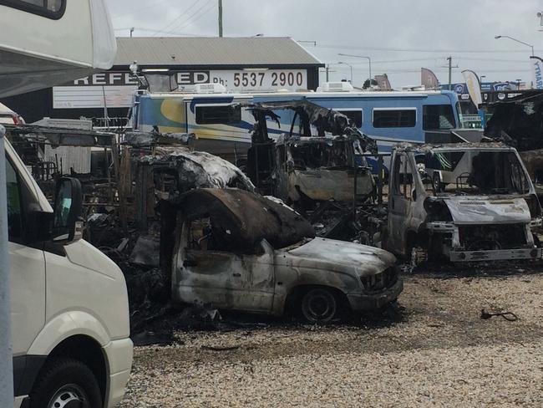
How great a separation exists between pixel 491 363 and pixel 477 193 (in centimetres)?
531

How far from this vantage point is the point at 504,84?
4794cm

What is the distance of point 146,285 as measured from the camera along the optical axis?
813cm

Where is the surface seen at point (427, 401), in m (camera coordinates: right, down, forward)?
(1.23, 1.56, 5.31)

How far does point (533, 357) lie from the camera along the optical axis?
6430 millimetres

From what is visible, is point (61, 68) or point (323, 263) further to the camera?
point (323, 263)

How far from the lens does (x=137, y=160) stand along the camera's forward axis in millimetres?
11633

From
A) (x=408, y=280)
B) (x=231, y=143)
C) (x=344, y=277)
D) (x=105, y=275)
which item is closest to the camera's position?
(x=105, y=275)

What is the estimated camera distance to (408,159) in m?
11.0

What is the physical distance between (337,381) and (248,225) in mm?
2406

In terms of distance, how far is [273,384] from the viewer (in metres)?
5.81

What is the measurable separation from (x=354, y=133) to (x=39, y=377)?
10.1 meters

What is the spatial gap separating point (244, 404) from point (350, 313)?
2.63 m

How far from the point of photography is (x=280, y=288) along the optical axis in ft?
25.0

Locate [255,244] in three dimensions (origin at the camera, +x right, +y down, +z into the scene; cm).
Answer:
(-19, 46, 768)

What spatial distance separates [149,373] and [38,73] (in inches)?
134

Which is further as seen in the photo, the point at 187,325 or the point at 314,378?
the point at 187,325

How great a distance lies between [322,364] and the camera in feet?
20.6

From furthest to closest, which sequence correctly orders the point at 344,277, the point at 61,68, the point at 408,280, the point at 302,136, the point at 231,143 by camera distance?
the point at 231,143
the point at 302,136
the point at 408,280
the point at 344,277
the point at 61,68

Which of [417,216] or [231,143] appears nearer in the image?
[417,216]

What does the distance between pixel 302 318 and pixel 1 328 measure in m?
5.88

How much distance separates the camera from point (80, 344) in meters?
4.20

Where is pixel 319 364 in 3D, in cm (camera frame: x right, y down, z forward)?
(45, 150, 630)
